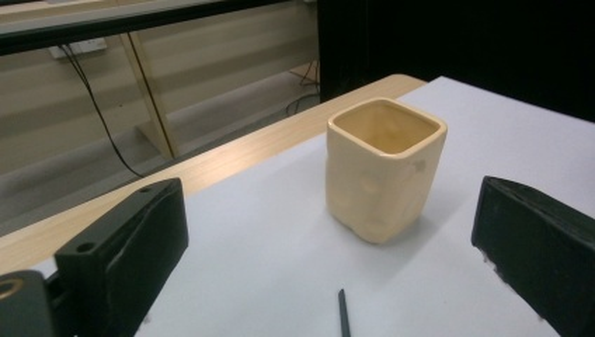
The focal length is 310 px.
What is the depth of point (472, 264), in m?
0.276
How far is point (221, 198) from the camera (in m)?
0.355
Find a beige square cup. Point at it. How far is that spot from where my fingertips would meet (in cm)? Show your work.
Where the fingertips would meet: at (323, 189), depth: about 11.4 cm
Beige square cup: at (385, 136), depth: about 31.8 cm
Ahead = object depth - fingertip depth = 31.8 - 11.4 = 20.4 cm
Right of the fingertips: about 8.1 cm
Down from the fingertips: about -4.1 cm
Straight-line distance = sqrt(ahead^2 + right^2 + down^2) = sqrt(20.4^2 + 8.1^2 + (-4.1)^2) = 22.3 cm
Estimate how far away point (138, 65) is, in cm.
124.2
